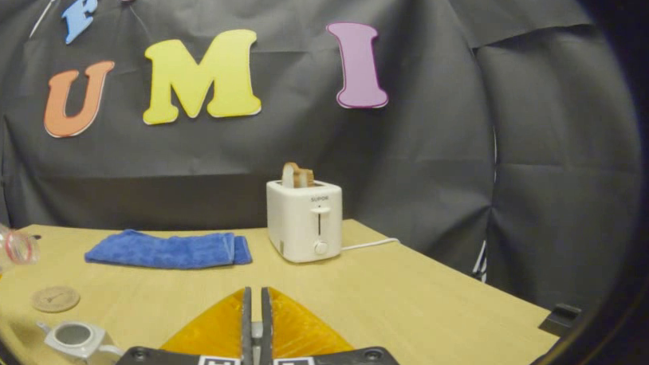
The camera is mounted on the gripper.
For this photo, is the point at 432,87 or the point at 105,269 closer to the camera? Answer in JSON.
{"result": "point at 105,269"}
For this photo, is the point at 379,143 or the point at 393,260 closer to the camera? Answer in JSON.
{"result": "point at 393,260"}
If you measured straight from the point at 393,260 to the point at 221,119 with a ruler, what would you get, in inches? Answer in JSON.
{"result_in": 23.3}
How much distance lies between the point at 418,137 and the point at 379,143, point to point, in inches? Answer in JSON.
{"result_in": 4.9}
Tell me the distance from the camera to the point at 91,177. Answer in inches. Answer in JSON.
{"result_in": 22.6}
